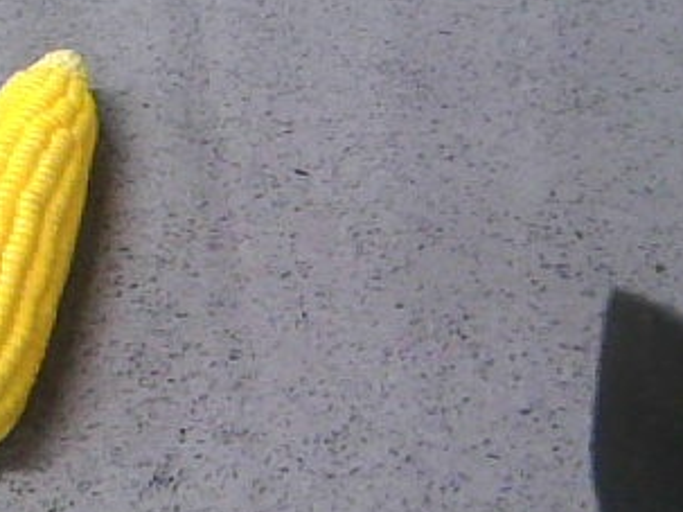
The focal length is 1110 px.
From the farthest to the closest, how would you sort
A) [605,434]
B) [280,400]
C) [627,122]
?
1. [627,122]
2. [280,400]
3. [605,434]

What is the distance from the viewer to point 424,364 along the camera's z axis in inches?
13.49

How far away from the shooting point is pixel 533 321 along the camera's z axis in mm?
353

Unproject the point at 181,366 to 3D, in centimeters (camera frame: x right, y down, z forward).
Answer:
(-4.9, 3.4, 34.6)

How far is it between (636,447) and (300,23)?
1.274 ft

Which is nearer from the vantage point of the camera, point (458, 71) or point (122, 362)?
point (122, 362)

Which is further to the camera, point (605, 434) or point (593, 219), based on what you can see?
point (593, 219)

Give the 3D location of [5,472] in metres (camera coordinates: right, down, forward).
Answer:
(-0.096, 0.062, 0.321)

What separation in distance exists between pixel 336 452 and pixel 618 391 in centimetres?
21.1

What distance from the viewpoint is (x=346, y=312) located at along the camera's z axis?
14.12 inches

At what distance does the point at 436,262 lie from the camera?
37.2cm

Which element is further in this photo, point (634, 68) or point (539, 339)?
point (634, 68)

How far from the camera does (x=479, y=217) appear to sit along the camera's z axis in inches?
15.22

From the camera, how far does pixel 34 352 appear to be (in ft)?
1.056

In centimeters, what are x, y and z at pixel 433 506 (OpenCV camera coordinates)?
(2.4, 6.5, 30.9)

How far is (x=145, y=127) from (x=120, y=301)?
0.305 ft

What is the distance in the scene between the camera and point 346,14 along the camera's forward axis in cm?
48.4

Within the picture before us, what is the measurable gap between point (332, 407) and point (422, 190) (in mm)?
98

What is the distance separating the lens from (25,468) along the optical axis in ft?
1.055

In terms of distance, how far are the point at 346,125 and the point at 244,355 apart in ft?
0.385

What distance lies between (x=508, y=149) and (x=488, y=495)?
14.4cm

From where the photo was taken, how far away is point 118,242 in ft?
1.268

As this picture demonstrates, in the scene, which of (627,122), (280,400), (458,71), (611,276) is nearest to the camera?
(280,400)
